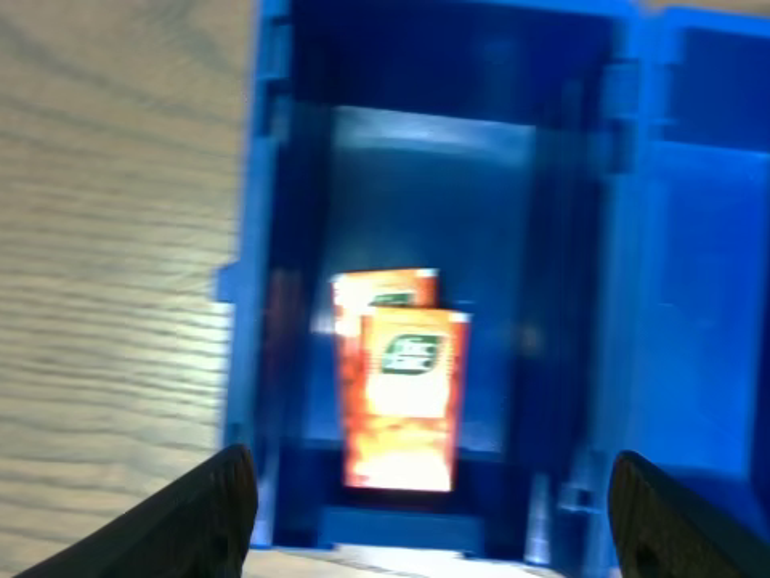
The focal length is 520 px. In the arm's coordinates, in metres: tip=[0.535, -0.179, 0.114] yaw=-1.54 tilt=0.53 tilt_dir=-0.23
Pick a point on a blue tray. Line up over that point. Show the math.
Blue tray: pixel (660, 344)
Going straight down, the gripper lands at: (403, 413)
Error right in the image ≈ 0.108 m
Error up in the image ≈ 0.021 m
Image right, in the arm's axes = (cos(yaw), sin(yaw)) = (cos(-1.54), sin(-1.54)) = (0.031, -1.000)
Image up, in the arm's axes = (-sin(yaw), cos(yaw)) = (1.000, 0.031)
Move = error right * image right + error up * image up = 0.108 * (0.031, -1.000) + 0.021 * (1.000, 0.031) = (0.024, -0.107) m
Target = tip + move = (0.535, -0.179) + (0.024, -0.107) = (0.559, -0.286) m
Distance to move = sqrt(0.024^2 + (-0.107)^2) = 0.110 m
Lined up already (within 0.02 m)? 0.110 >= 0.02, so no
